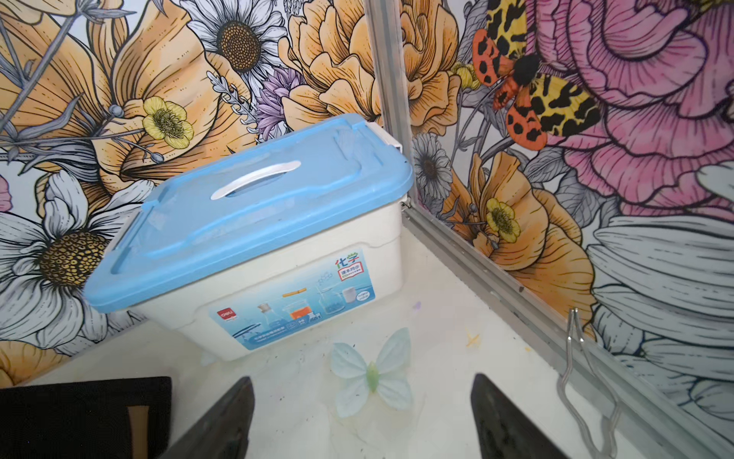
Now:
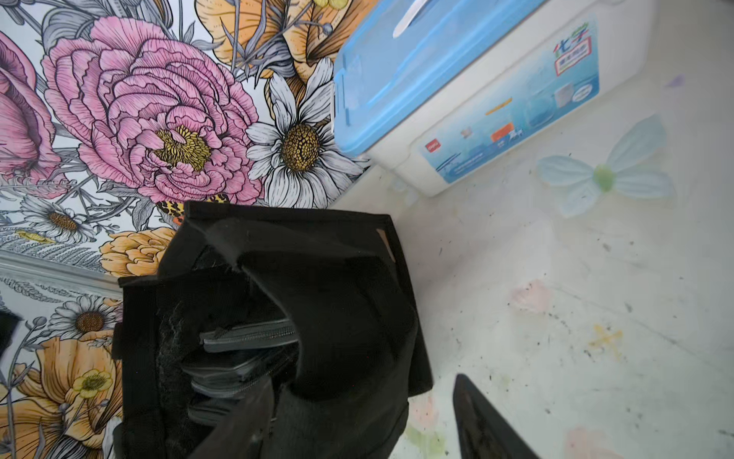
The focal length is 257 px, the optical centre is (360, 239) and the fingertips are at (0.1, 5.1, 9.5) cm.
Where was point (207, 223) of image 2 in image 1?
out of view
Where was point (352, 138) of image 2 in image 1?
[108, 290]
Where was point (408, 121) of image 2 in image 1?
[186, 289]
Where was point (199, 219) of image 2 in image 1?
out of view
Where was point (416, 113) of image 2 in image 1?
[197, 284]
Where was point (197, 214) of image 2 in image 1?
out of view
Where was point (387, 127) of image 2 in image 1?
[159, 290]
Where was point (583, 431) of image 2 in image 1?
out of view
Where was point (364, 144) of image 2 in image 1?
[125, 301]
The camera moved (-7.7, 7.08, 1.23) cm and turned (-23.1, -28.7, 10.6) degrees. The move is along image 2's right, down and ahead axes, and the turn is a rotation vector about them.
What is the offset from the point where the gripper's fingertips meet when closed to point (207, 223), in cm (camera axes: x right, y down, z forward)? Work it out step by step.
Match in image 1: out of view, so can't triangulate
Depth by eye ≈ 19.7 cm
Right of the camera = (x - centre x) · depth / focal length = (207 - 360) · 19.7 / 257 = -11.7 cm
Down from the camera = (y - centre y) · depth / focal length = (223 - 239) · 19.7 / 257 = -1.2 cm
Offset = (right, down, depth) - fingertips = (-11.7, -1.2, 19.7) - (0.1, 5.1, 9.5) = (-11.8, -6.3, 10.2) cm
Between the fingers? no
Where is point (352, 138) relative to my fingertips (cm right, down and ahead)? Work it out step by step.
Match in image 1: (108, 290)
Lens distortion: small, but non-square pixels can throw off triangulation
Depth by eye ≈ 30.0 cm
Right of the camera ≈ -0.9 cm
Down from the camera ≈ -11.0 cm
Offset = (right, down, depth) - fingertips = (-0.9, -11.0, 30.0) - (0.1, 5.1, 9.5) = (-1.0, -16.1, 20.5) cm
Between the fingers? no
